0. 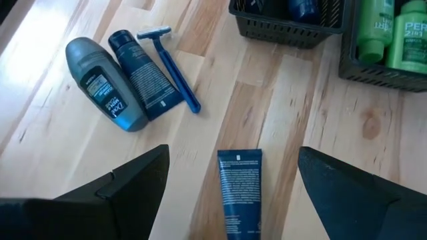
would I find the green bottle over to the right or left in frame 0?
Right
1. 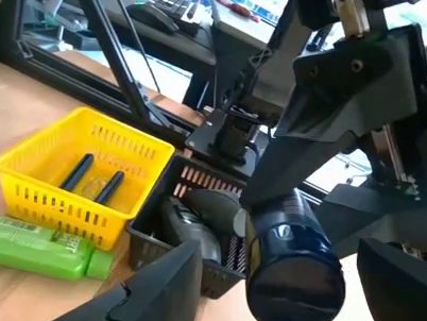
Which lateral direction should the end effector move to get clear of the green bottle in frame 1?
Right
